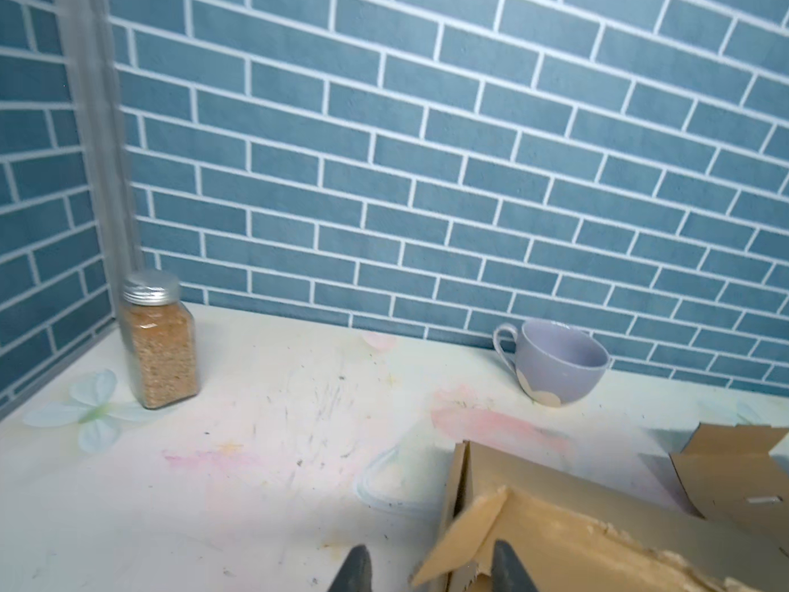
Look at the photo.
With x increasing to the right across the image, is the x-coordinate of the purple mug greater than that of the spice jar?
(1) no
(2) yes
(2)
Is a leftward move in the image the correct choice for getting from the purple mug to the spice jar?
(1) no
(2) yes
(2)
